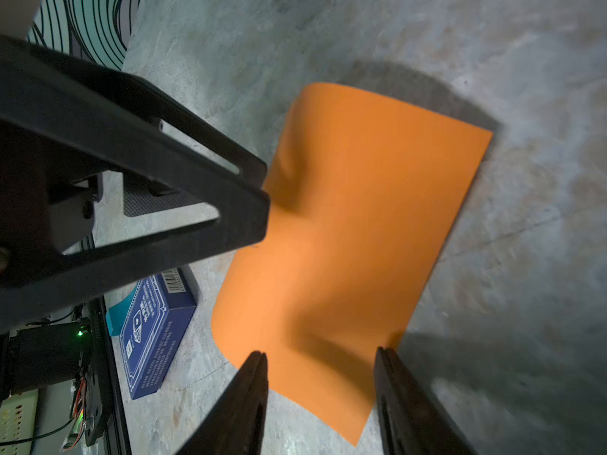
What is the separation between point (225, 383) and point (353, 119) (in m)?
0.156

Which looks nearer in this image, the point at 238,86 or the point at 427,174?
the point at 427,174

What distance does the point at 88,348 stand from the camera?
0.327 metres

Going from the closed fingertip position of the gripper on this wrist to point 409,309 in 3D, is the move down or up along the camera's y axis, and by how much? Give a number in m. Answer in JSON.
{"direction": "up", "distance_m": 0.022}

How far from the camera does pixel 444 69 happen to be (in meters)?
0.088

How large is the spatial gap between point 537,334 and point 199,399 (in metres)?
0.191

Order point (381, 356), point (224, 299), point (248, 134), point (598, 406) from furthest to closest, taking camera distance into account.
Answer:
point (248, 134)
point (224, 299)
point (381, 356)
point (598, 406)

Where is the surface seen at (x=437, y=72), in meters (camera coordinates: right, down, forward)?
(0.049, -0.052, 0.089)

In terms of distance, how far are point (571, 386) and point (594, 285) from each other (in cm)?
2.5

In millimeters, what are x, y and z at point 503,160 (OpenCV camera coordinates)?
(62, -19, 75)

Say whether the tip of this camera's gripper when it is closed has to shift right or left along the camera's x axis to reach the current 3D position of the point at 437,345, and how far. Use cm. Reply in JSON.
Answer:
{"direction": "right", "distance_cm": 3.9}

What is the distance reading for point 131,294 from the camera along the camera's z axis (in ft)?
0.783

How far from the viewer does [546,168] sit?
68mm

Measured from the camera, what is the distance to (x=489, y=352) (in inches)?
2.90

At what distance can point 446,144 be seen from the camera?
85 millimetres

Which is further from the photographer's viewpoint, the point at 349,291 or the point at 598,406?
the point at 349,291

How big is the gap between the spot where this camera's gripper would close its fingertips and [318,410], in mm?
27

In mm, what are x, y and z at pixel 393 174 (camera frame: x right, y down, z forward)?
(34, -18, 93)

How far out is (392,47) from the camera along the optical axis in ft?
0.333

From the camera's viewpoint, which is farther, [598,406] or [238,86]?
[238,86]

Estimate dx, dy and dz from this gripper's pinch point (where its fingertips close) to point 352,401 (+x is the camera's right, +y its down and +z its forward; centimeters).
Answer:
(1.4, 1.4, 0.5)

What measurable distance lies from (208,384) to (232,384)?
114 mm

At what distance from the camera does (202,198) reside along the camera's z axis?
0.078 meters

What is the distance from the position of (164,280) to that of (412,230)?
0.180m

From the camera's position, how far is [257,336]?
12.5cm

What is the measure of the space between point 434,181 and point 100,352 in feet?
1.299

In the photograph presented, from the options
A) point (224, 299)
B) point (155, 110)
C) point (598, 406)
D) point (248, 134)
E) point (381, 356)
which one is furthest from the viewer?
point (248, 134)
